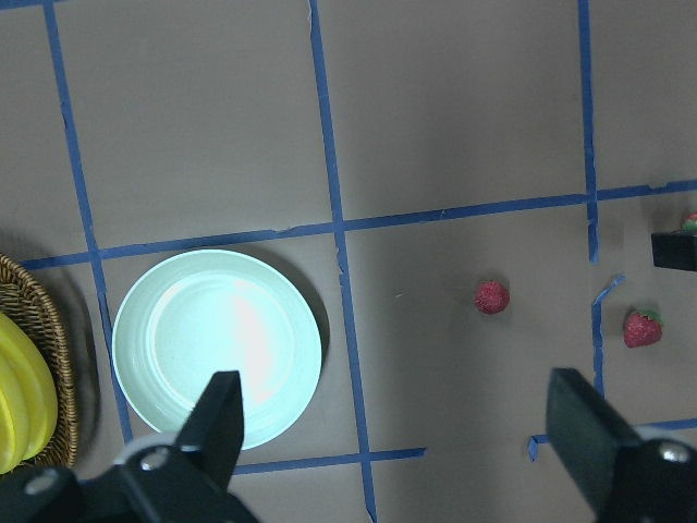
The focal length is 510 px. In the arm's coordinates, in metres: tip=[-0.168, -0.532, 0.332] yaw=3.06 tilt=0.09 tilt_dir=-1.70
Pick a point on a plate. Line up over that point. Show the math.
Plate: at (217, 347)
Where the gripper would land: (376, 258)
Gap right in the image ≈ -0.157 m
Gap up in the image ≈ -0.083 m
Image right, in the arm's axes = (cos(yaw), sin(yaw)) = (cos(3.06), sin(3.06)) = (-0.997, 0.082)
Image up, in the arm's axes = (-sin(yaw), cos(yaw)) = (-0.082, -0.997)
Move = gap right × image right + gap up × image up = -0.157 × (-0.997, 0.082) + (-0.083) × (-0.082, -0.997) = (0.163, 0.070) m
New position = tip + move = (-0.168, -0.532) + (0.163, 0.070) = (-0.005, -0.462) m
Length of the move = √(0.163² + 0.070²) = 0.177 m
Lined up already (within 0.02 m)? 0.177 ≥ 0.02, so no
